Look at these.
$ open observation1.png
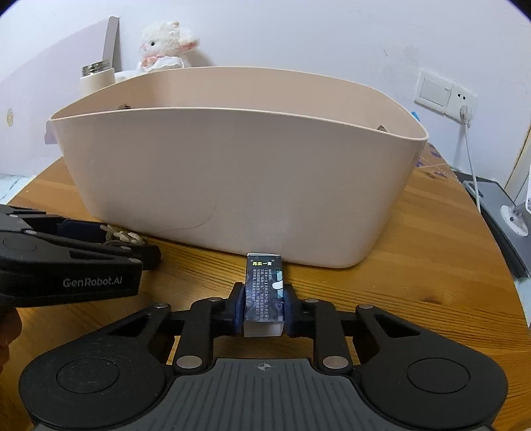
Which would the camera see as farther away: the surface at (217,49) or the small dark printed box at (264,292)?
the surface at (217,49)
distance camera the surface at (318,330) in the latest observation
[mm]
roughly 74 millimeters
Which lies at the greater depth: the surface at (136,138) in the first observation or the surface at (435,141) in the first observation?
the surface at (435,141) in the first observation
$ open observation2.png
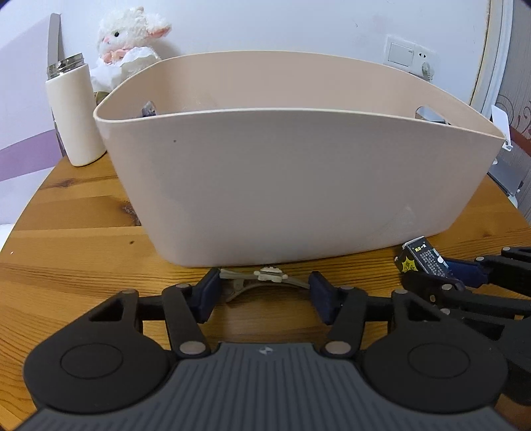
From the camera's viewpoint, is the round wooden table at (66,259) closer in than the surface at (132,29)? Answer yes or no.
yes
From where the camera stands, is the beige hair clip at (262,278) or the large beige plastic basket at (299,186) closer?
the large beige plastic basket
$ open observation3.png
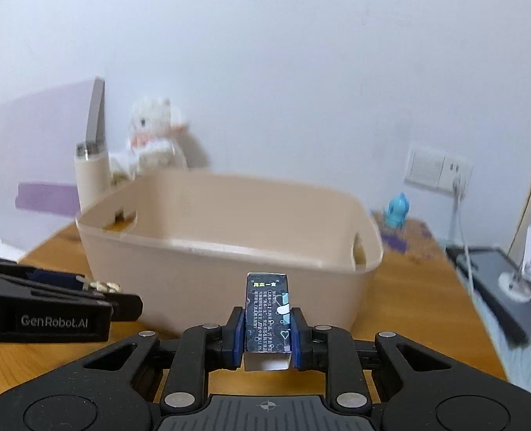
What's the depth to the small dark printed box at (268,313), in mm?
roughly 123 millimeters
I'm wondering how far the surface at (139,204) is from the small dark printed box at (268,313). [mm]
roughly 313 millimeters
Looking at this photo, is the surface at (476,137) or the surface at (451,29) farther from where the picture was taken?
the surface at (476,137)
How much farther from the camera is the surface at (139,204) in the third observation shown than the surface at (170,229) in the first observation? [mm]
207 millimeters
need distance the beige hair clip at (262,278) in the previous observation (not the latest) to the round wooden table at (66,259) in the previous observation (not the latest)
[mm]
roughly 178 millimeters
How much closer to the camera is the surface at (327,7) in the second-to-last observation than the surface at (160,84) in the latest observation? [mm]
247 millimeters
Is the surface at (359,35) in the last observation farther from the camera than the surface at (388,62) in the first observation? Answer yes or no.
yes
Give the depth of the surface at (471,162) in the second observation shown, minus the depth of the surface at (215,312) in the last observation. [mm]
-114 millimeters
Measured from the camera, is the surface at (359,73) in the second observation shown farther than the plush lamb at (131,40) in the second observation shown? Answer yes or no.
no
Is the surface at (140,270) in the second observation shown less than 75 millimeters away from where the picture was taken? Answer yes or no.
no
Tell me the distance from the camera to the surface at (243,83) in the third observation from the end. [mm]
roughly 263 millimeters
